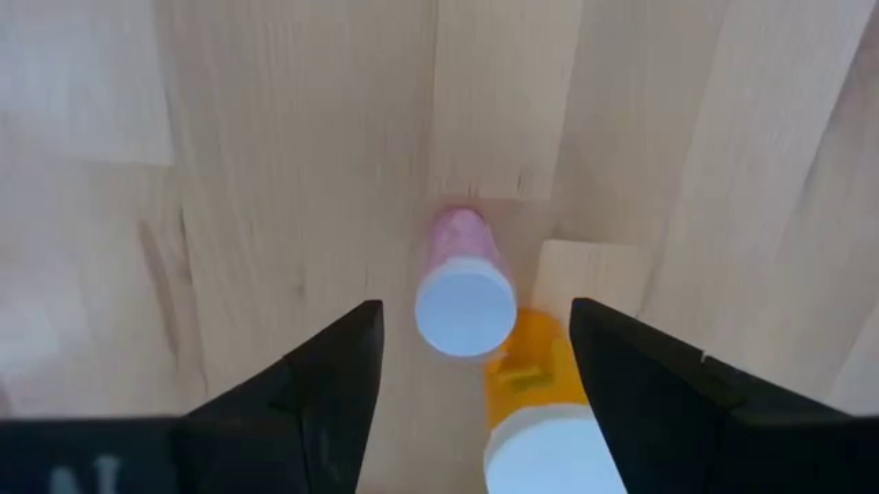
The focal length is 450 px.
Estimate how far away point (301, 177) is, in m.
0.165
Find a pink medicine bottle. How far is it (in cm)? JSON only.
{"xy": [460, 280], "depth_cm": 10.9}
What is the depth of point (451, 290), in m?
0.110
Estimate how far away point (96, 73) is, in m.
0.153
